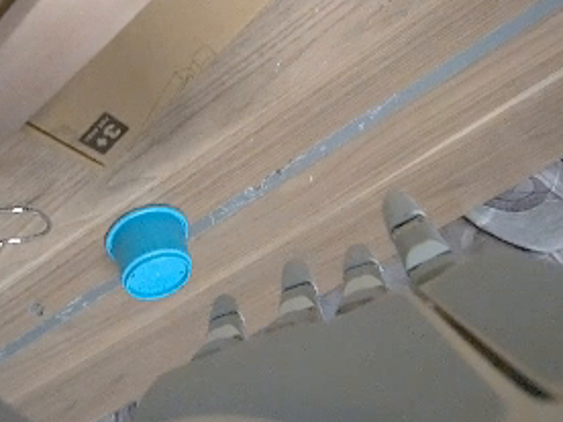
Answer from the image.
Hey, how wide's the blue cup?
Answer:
6 cm
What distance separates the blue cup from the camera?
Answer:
37 cm
